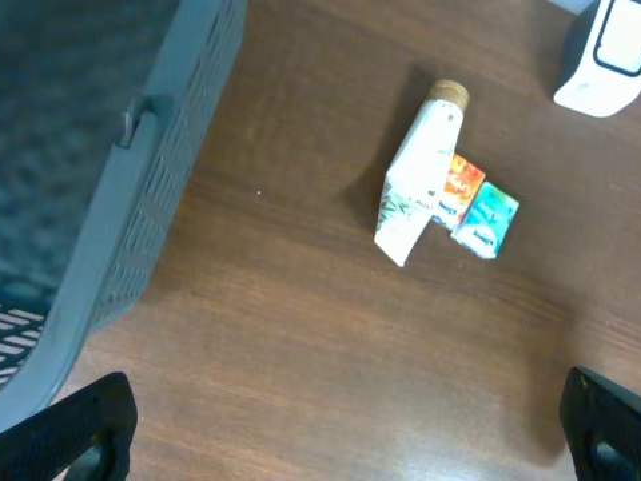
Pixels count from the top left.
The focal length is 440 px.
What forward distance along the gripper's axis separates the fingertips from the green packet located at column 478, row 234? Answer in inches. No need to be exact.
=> Around 15 in forward.
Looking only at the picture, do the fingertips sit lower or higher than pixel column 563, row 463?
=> The fingertips are higher in the picture.
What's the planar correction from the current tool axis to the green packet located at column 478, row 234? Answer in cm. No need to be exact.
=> To center the green packet located at column 478, row 234 on the tool axis, the gripper moves 14 cm to the right and 14 cm down.
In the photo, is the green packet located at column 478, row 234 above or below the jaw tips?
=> The green packet located at column 478, row 234 appears above the jaw tips in the photo.
